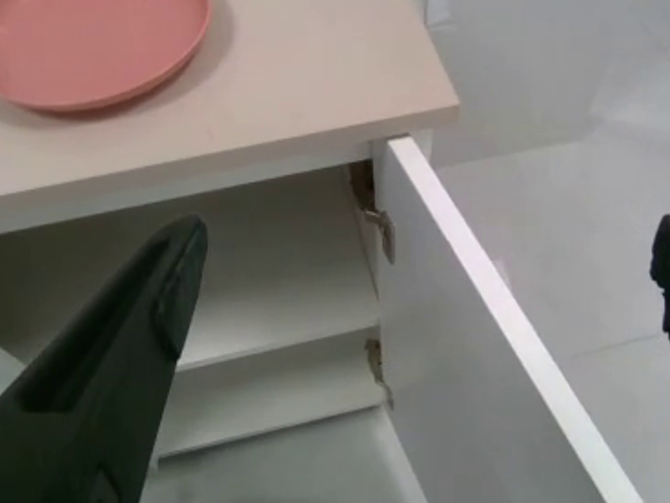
1. Need to know the nearer one: point [299, 359] or point [410, 161].
Point [410, 161].
2. Let me know the depth of point [186, 409]. (Unit: cm)
95.1 cm.
3. How far does the camera sit from point [623, 385]? (Unit: cm)
101.2 cm.
4. From the camera's point of view, is point [406, 452] more than 43 cm away?
Yes.
5. What is the depth value of point [315, 436]? (Unit: cm)
103.3 cm.
6. Distance, point [410, 161] to point [623, 385]? (Unit: cm)
83.4 cm.
7. How far from point [315, 436] is point [186, 409]? (Unit: cm)
22.5 cm.
